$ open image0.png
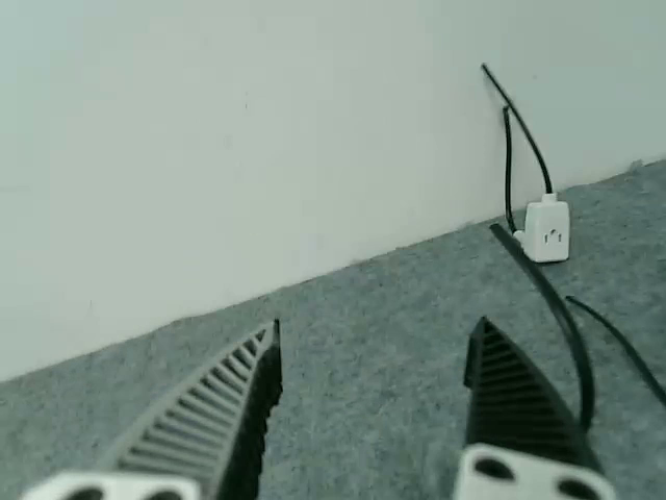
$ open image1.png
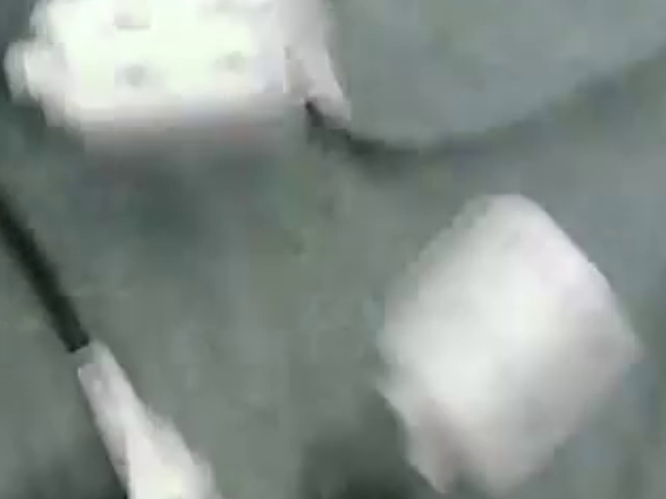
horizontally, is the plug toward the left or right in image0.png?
right
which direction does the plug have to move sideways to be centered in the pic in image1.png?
right
